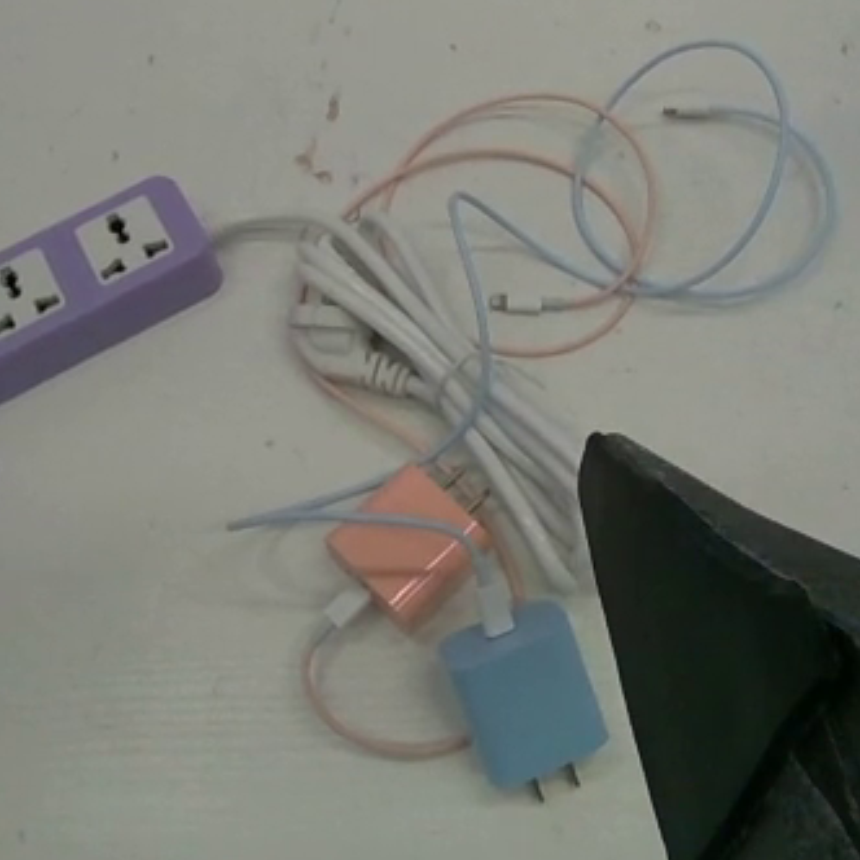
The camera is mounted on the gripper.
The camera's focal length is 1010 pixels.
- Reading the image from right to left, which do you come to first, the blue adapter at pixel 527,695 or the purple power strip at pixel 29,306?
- The blue adapter.
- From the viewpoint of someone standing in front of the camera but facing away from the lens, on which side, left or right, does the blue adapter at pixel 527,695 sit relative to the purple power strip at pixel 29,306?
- Right.
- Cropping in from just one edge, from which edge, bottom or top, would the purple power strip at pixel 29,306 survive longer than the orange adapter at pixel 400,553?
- Bottom.
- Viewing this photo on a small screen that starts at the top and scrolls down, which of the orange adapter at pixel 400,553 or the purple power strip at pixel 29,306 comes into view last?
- The orange adapter.
